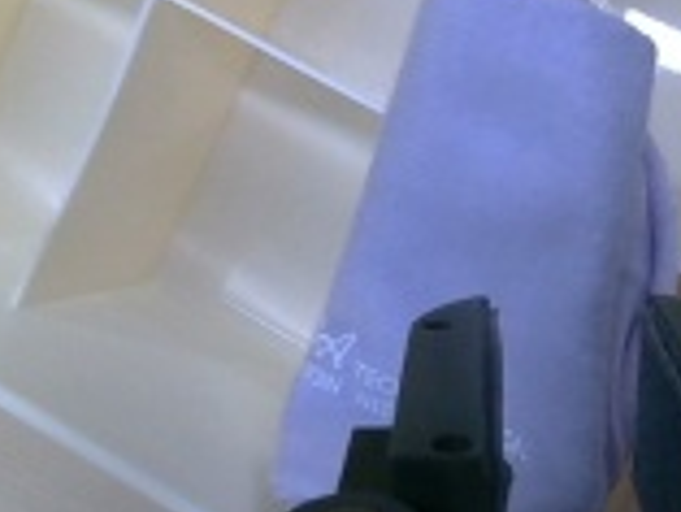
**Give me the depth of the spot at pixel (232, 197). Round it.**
22 centimeters

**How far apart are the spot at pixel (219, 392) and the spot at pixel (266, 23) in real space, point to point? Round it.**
8 centimeters

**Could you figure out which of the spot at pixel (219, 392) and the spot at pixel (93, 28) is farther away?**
the spot at pixel (93, 28)

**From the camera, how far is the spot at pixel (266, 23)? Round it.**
22 centimeters

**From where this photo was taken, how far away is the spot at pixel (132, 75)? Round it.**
18 centimeters

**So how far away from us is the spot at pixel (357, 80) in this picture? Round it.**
21 centimeters

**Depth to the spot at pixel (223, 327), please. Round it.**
22 centimeters

